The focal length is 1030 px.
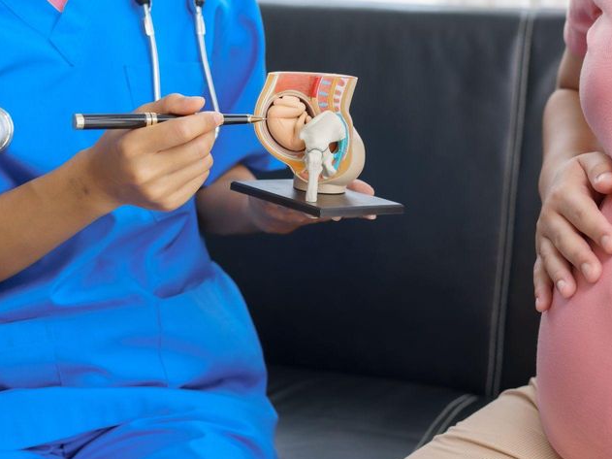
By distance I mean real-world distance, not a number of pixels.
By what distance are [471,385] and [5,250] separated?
32.5 inches

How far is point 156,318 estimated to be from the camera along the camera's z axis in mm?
1151

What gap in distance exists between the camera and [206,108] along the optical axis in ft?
4.10

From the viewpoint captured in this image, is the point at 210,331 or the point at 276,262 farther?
the point at 276,262

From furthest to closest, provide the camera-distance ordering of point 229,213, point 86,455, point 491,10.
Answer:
point 491,10 > point 229,213 > point 86,455

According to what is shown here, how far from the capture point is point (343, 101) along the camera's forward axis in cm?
112

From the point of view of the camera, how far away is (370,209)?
3.51 ft

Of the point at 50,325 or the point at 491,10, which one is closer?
the point at 50,325

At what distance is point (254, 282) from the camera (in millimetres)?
1695

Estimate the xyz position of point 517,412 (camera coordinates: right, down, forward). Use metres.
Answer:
(0.23, 0.20, 1.13)

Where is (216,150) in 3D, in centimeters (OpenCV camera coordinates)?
(-11, -10, 130)

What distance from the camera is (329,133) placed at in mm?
1092

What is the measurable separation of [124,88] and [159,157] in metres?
0.24

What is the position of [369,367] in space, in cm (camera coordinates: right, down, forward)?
(10, 22, 166)

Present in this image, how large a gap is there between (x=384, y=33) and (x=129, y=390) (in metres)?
0.76

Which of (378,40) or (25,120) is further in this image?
(378,40)

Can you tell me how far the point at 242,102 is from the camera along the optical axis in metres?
1.31

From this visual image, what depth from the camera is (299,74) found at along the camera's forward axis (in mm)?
1145

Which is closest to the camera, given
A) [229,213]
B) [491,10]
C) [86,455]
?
[86,455]

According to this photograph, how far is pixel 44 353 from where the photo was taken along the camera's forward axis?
3.57 ft

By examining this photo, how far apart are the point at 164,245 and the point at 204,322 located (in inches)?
4.0

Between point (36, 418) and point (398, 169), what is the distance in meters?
0.74

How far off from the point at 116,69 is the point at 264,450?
461 millimetres
